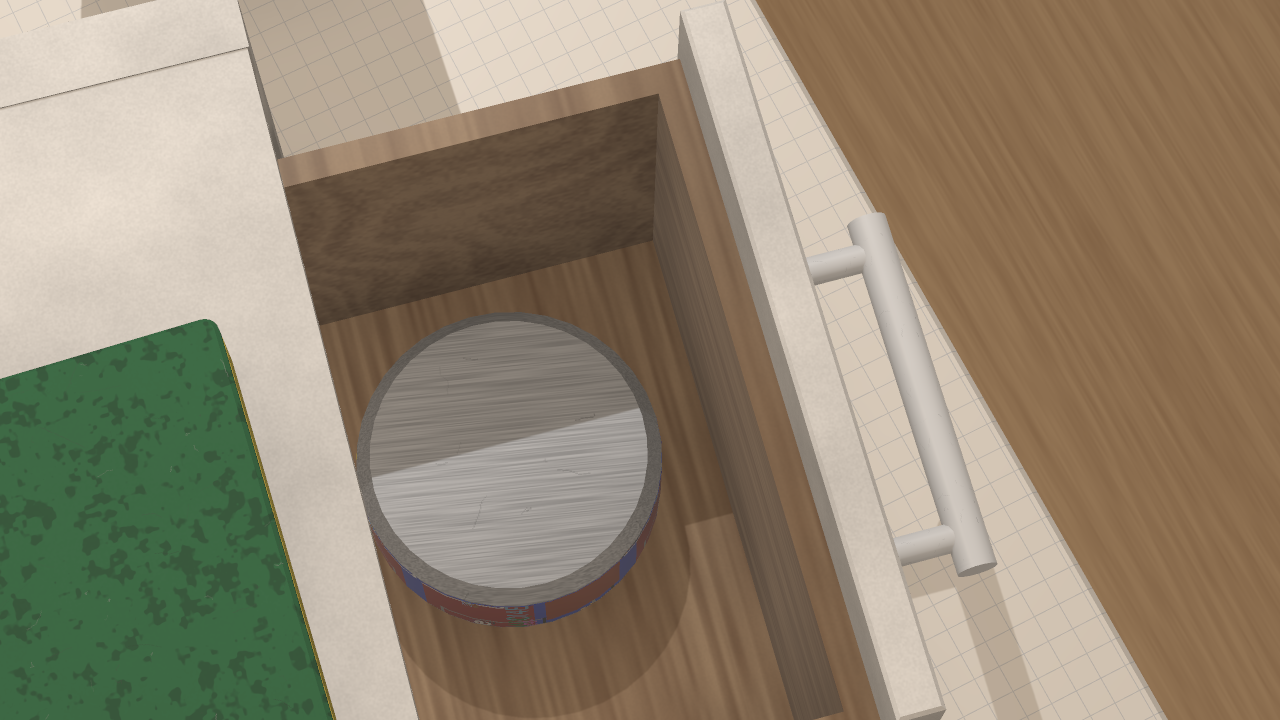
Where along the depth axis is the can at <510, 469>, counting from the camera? about 79.3 cm
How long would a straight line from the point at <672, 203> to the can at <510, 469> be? about 8.7 cm
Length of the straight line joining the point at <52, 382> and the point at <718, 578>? about 24.1 cm
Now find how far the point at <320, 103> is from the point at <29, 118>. about 20.1 cm
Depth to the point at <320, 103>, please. about 88.6 cm
